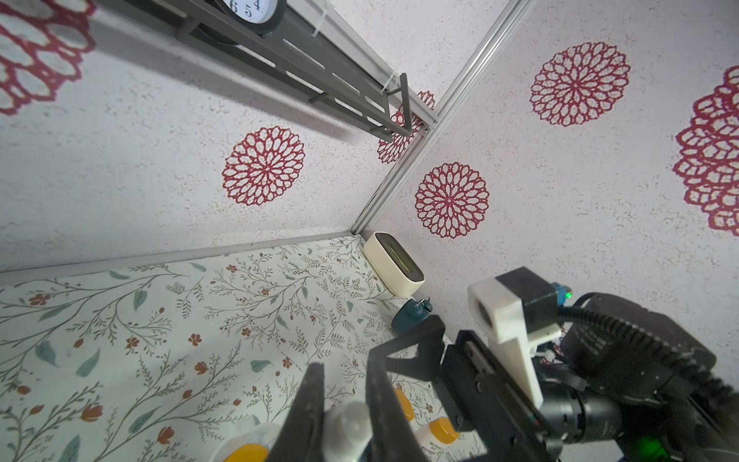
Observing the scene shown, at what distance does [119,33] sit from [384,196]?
70.4 centimetres

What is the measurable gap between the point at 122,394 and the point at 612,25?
1017mm

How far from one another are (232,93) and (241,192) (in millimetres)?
172

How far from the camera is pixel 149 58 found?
0.890ft

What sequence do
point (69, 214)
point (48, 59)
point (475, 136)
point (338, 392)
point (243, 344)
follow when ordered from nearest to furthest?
point (338, 392)
point (48, 59)
point (69, 214)
point (243, 344)
point (475, 136)

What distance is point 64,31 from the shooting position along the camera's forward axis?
22.2 cm

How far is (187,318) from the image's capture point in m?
0.385

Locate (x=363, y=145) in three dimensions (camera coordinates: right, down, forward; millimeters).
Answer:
(30, -192, 638)

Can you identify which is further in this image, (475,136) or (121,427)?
(475,136)

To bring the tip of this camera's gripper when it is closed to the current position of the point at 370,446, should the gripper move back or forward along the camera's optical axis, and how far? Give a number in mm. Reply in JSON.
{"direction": "back", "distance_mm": 35}

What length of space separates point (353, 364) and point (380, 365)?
450 millimetres

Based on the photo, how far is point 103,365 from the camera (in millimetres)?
297

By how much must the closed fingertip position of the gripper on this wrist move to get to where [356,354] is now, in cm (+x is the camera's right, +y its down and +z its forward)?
(1.0, 18.2, 41.6)

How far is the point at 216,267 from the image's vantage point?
481 millimetres

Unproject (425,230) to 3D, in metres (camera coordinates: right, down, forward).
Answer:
(0.236, 0.004, 0.826)

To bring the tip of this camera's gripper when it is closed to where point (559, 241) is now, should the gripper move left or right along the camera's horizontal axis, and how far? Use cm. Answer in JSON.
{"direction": "right", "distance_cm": 49.5}

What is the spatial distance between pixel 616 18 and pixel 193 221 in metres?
0.915

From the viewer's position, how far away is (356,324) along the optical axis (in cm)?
57.2

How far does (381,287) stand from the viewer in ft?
2.401

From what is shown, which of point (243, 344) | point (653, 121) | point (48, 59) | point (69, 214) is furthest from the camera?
point (653, 121)

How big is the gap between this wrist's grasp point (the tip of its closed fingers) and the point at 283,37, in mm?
317

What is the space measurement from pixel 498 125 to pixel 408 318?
0.524 meters

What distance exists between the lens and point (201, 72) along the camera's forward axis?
0.313 meters

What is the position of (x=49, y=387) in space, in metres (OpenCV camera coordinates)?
(-0.309, 0.153, 0.263)

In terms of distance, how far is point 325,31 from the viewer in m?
0.350

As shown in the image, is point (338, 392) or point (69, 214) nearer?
point (338, 392)

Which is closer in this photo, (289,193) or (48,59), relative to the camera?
(48,59)
